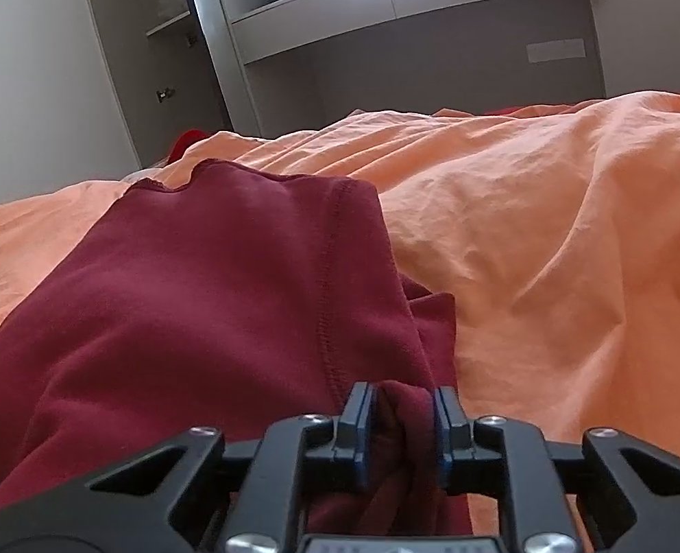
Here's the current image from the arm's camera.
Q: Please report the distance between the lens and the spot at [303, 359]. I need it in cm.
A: 17.1
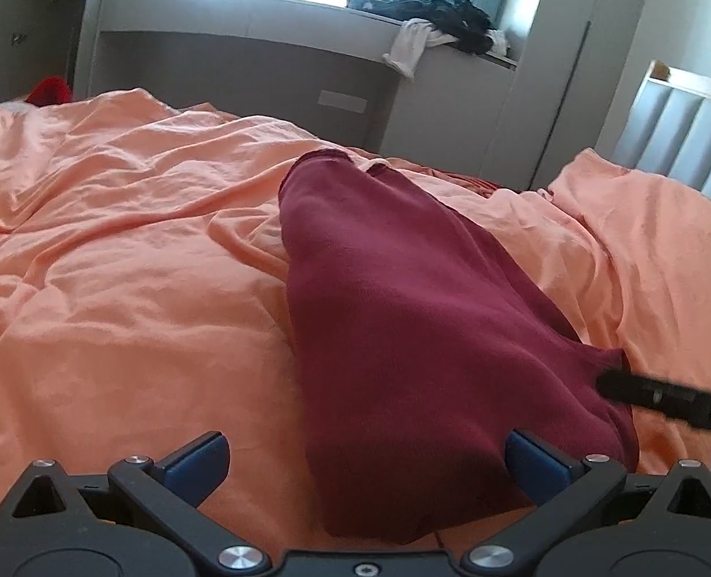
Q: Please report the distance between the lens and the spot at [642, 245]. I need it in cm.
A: 54.5
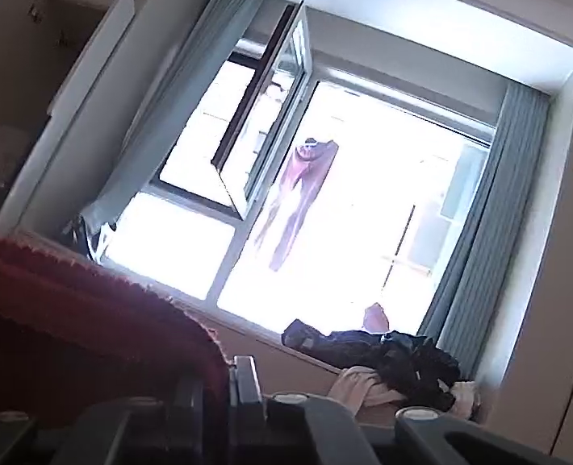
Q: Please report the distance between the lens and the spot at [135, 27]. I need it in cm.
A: 238.7
